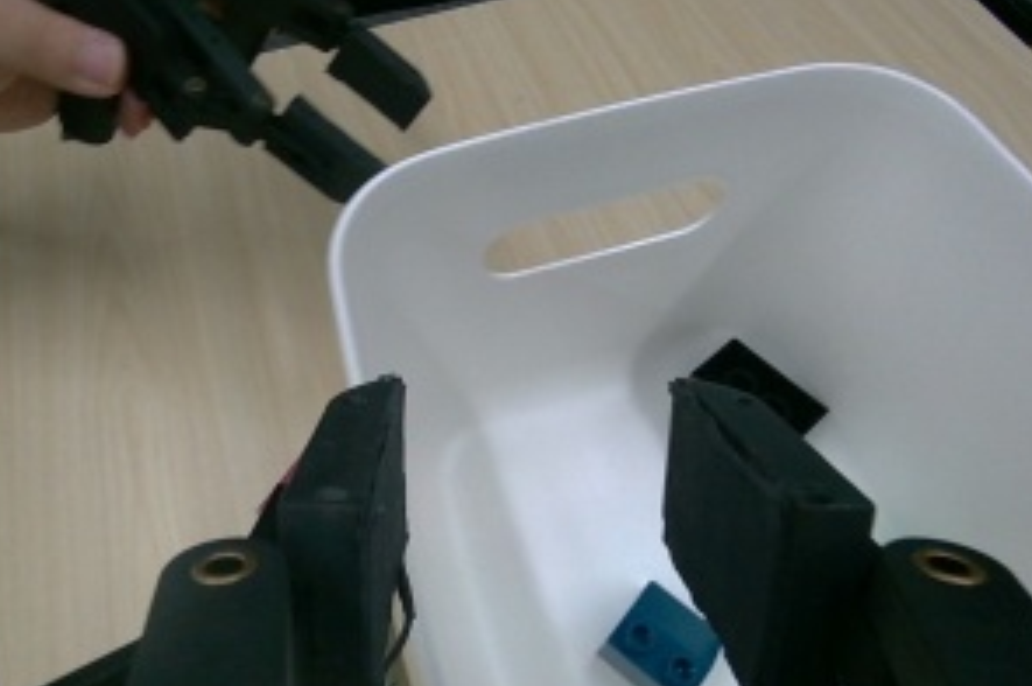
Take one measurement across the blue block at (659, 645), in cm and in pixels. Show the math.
Actual size ≈ 3.1 cm
Edges: (623, 618), (701, 676)
Size in the image = √((701 - 623)² + (676 - 618)²) = 97 px
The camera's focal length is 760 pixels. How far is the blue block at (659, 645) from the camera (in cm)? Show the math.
Depth = focal length × actual size / size in the image = 760 × 3.1 / 97 = 24.3 cm
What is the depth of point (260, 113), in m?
0.249
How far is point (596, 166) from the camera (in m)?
0.221
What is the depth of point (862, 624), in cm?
7.2
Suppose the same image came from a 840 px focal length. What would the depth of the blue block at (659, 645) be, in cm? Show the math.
Depth = focal length × actual size / size in the image = 840 × 3.1 / 97 = 26.8 cm
